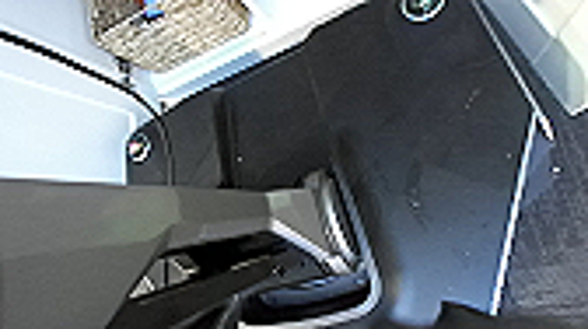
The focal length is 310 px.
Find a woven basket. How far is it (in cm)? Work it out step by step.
Position in the image: (159, 43)
Edges: (96, 36), (232, 36)
Apparent size = 232 − 96 = 136 px
Physical size ≈ 29.7 cm
Depth = focal length × physical size ÷ apparent size = 310 × 29.7 ÷ 136 = 67.7 cm
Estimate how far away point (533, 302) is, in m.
0.548
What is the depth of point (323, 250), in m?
0.303
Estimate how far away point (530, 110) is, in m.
0.337
